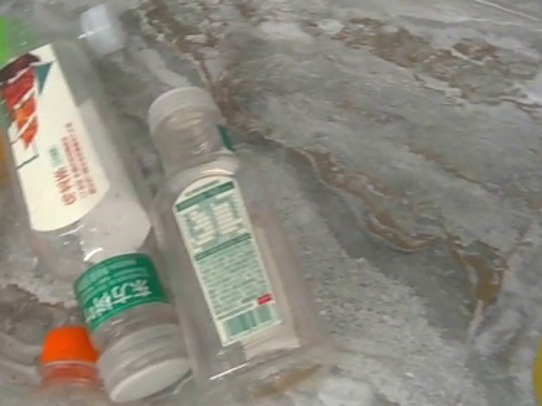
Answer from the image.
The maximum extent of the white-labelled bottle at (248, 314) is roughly 6 inches.
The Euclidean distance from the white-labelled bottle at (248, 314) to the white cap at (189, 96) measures 5 inches.
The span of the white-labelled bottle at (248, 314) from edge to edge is 2 inches.
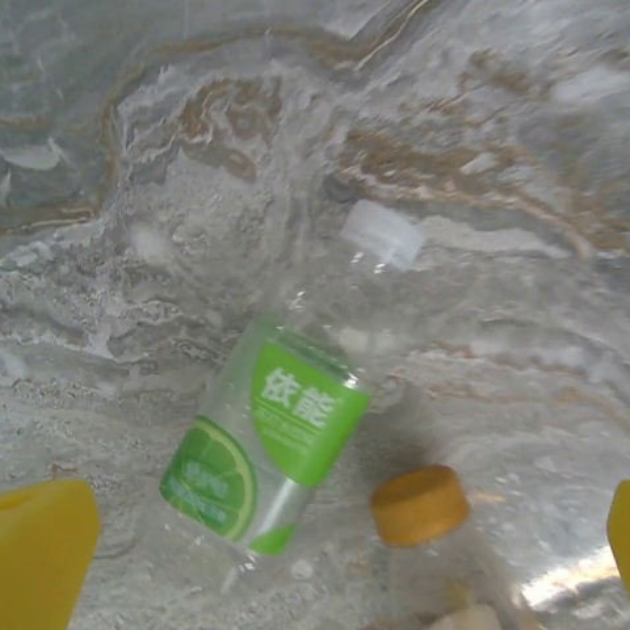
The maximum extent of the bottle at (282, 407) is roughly 6 inches.
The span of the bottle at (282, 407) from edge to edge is 2 inches.
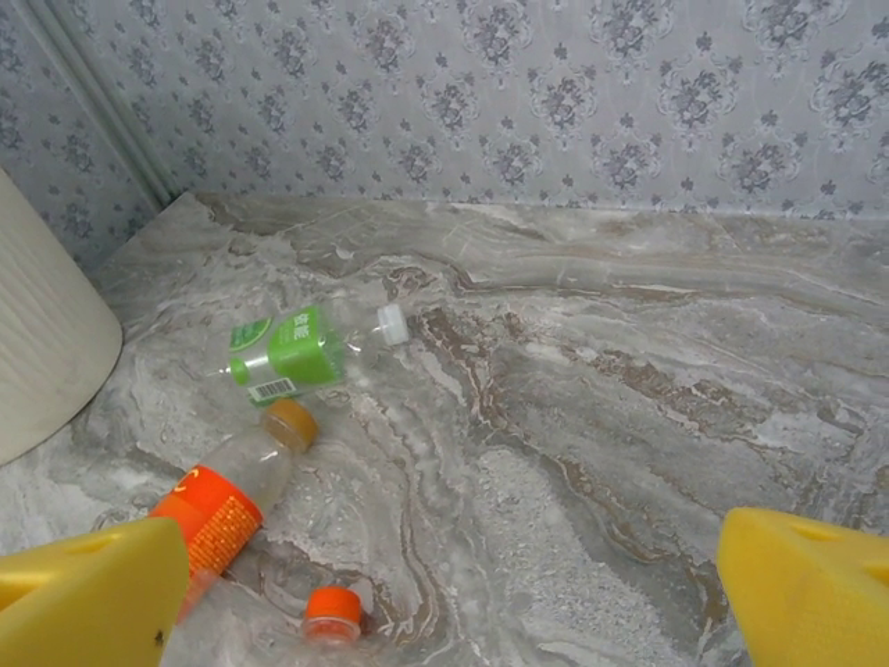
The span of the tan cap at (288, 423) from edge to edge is 1 inch.
